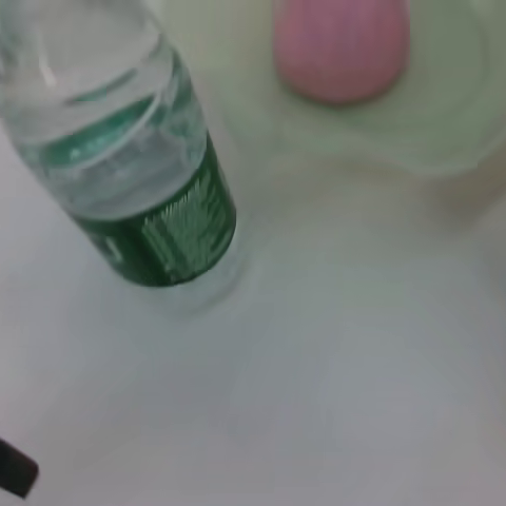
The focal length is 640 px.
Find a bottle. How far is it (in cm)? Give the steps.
Pixel: (116, 159)
Opposite edges: (26, 164), (199, 104)
Apparent size = √((199 − 26)² + (164 − 104)²) = 183 px
Actual size ≈ 5.7 cm
Distance from the camera = focal length × actual size ÷ apparent size = 640 × 5.7 ÷ 183 = 19.9 cm
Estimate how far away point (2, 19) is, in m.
0.173
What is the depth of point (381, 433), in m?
0.243
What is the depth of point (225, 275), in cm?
27.0
